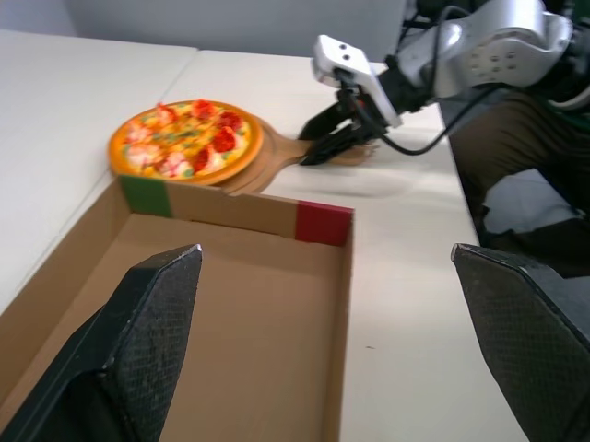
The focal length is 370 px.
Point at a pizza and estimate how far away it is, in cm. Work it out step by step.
Location: (195, 140)
Endpoints: (116, 132), (259, 146)
Span in the image = sqrt((259 - 116)^2 + (146 - 132)^2) = 144 px
Physical span ≈ 15.8 cm
Distance = focal length * physical span / span in the image = 370 * 15.8 / 144 = 40.6 cm
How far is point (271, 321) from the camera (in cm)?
27.3
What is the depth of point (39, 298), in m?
0.250
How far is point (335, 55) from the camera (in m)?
0.321
